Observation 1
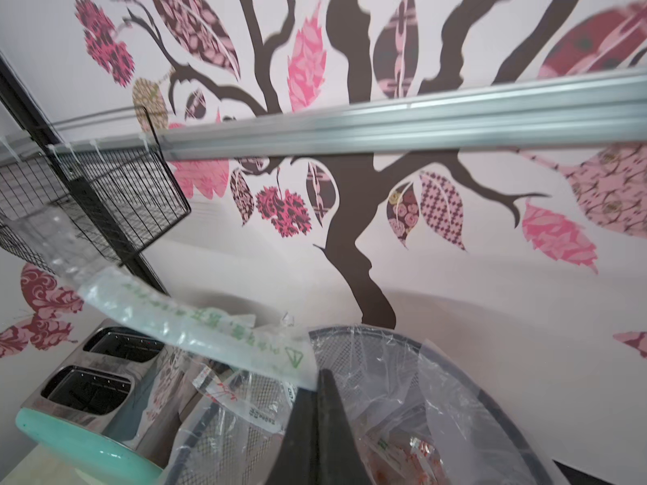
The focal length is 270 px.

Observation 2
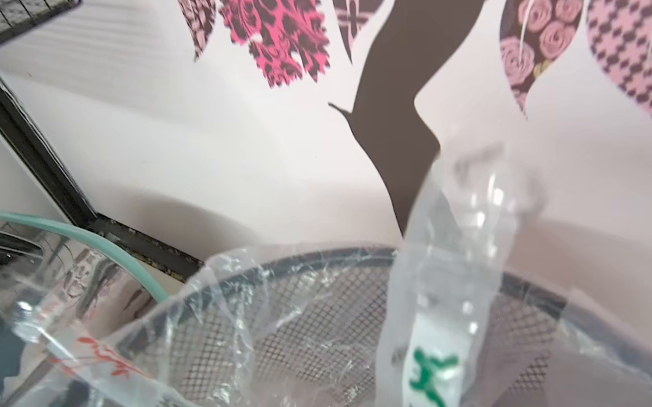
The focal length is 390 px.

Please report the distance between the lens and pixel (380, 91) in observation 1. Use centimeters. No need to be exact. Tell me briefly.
Somewhere near 22 centimeters.
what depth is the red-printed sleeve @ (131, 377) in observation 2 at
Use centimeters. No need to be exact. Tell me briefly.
13 centimeters from the camera.
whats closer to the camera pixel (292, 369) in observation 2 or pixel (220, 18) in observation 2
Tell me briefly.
Pixel (292, 369) in observation 2 sits closer.
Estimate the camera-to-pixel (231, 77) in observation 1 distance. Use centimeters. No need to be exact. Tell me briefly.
I'd estimate 27 centimeters.
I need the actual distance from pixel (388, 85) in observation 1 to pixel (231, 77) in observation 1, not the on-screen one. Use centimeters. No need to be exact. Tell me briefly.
roughly 16 centimeters
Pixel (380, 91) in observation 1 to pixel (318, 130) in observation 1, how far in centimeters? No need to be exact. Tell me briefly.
About 6 centimeters apart.
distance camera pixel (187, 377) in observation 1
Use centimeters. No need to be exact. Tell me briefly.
It's roughly 36 centimeters from the lens.
